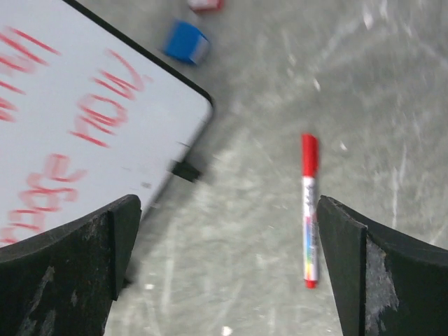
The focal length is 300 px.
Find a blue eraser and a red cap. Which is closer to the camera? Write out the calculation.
Blue eraser: at (186, 47), depth: about 34.9 cm
Red cap: at (308, 139), depth: about 28.9 cm
Comparison: 28.9 < 34.9
Closer to the camera: red cap
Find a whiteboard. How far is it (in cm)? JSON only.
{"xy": [71, 115], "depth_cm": 27.1}
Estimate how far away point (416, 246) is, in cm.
8.3
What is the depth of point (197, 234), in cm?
33.6
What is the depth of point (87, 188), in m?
0.303
